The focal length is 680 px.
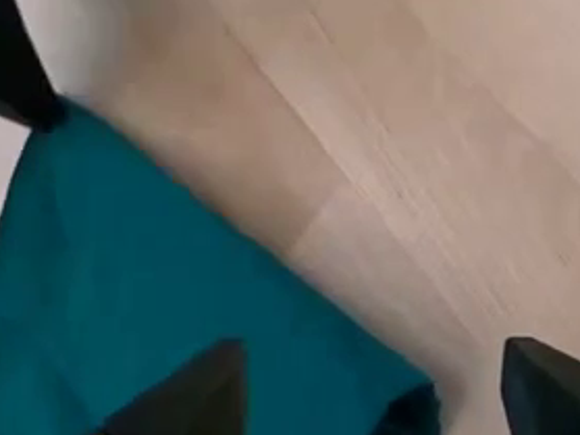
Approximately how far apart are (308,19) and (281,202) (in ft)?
0.19

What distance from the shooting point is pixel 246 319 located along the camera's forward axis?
0.735 ft

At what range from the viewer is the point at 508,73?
172 millimetres

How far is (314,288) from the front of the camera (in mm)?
213

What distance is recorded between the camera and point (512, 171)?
0.561 ft

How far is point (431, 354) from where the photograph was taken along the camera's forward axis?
0.605ft

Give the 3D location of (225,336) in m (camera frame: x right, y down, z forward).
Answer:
(-0.022, 0.041, 0.231)

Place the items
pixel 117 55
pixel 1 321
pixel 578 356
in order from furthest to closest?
pixel 1 321
pixel 117 55
pixel 578 356

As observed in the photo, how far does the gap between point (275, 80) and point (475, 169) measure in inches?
3.12

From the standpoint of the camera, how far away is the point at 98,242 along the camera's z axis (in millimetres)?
281

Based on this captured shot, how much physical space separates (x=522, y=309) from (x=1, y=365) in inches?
9.90

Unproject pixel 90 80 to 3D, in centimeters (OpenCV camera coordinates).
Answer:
(-8.6, -5.9, 29.8)

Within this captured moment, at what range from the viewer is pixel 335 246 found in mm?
208

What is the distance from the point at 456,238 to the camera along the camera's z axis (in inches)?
7.11

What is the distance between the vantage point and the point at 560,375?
87 mm

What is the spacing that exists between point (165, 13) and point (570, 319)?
0.19 metres

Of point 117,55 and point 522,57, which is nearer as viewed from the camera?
point 522,57

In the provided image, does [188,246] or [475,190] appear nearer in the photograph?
[475,190]

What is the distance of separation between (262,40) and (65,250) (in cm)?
13.3

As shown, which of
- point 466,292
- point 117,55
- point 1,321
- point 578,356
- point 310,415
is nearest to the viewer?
point 578,356

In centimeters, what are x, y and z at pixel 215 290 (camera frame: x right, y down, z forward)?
(-2.6, 2.5, 23.5)

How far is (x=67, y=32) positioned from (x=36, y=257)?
10.2 cm

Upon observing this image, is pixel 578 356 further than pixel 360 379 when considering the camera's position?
No
